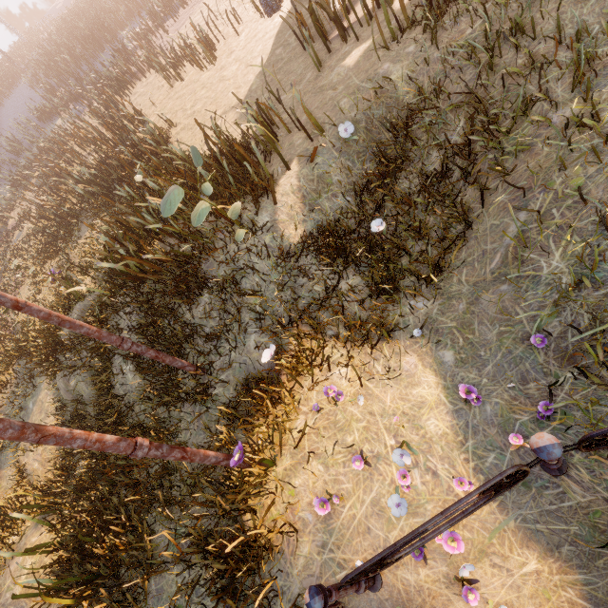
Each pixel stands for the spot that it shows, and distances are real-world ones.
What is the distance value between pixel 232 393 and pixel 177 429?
1385 mm

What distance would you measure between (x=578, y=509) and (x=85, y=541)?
7.74 metres

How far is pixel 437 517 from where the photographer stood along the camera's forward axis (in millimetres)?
2039

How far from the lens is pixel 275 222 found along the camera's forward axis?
5566 millimetres

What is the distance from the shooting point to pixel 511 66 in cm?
378

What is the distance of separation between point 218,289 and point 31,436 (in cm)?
340

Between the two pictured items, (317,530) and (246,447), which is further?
(246,447)

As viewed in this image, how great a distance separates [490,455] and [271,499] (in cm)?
254

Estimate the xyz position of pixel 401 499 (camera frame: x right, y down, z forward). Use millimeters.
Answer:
(927, 1858, 2893)

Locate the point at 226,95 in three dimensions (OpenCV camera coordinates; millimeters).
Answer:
(-2806, -7556, 11016)

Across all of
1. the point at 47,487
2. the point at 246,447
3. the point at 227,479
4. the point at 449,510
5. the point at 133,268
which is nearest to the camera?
the point at 449,510

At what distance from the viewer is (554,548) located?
2555 mm

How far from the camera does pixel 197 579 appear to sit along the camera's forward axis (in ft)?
13.3

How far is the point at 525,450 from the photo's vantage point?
9.64 feet

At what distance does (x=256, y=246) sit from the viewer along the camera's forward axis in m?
5.34

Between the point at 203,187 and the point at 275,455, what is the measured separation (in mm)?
3569

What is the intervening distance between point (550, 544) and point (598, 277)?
232 cm

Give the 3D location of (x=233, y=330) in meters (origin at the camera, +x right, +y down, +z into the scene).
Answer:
(-1.35, 0.50, 5.78)

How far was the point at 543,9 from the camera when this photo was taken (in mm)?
3492

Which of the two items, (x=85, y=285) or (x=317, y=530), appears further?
(x=85, y=285)

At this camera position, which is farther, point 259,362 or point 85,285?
point 85,285

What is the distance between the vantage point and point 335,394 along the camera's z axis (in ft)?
12.6

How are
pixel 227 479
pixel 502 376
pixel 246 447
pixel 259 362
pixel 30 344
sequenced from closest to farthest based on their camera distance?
pixel 502 376 < pixel 227 479 < pixel 246 447 < pixel 259 362 < pixel 30 344
